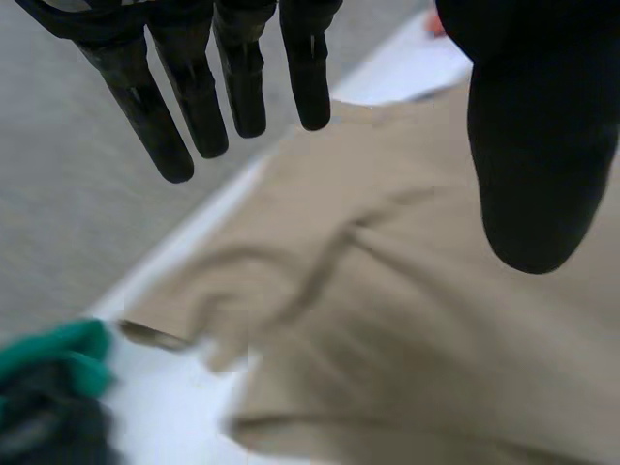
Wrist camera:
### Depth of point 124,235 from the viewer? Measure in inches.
Roughly 26.7 in.

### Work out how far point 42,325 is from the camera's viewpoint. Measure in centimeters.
Point 42,325 sits about 64.1 cm away.

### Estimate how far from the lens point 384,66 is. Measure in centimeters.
Close to 73.8 cm.

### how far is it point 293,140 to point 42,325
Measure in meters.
I get 0.537 m.

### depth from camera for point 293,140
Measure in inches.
Around 27.3 in.

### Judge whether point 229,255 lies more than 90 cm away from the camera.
no

